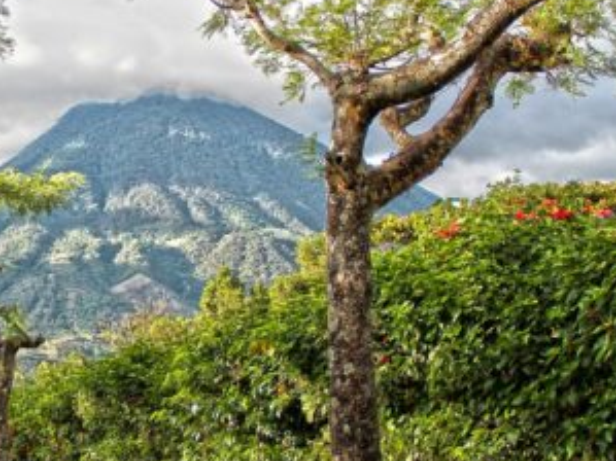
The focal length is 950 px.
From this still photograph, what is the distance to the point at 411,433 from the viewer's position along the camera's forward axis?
1161 centimetres

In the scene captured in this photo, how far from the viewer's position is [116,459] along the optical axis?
17.4 metres

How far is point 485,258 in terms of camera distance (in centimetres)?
1106

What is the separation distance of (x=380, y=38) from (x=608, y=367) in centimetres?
495

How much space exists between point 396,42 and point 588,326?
4544 mm

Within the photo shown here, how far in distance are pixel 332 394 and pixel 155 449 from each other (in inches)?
318

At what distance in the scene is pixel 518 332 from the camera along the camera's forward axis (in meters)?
10.3

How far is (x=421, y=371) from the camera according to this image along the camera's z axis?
452 inches

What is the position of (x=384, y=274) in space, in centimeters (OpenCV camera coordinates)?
(91, 57, 1233)

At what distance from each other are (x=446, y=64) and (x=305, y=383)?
4.80 meters

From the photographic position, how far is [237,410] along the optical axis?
556 inches

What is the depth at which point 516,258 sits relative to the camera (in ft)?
36.1

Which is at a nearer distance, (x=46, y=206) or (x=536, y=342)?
(x=536, y=342)

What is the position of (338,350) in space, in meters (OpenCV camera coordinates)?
(0.29, 1.20, 9.64)

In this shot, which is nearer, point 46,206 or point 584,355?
point 584,355

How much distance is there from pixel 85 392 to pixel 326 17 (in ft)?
31.7

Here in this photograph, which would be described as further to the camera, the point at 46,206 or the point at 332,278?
the point at 46,206

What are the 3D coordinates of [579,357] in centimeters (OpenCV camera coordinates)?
(255, 125, 977)

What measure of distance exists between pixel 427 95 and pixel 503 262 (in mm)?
1984

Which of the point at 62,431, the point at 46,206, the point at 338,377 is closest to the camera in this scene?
the point at 338,377

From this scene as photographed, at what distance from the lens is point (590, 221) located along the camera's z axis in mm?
10910

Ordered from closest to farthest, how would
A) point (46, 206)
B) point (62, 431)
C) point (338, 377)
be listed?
point (338, 377) → point (46, 206) → point (62, 431)

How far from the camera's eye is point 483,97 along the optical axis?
11039 mm
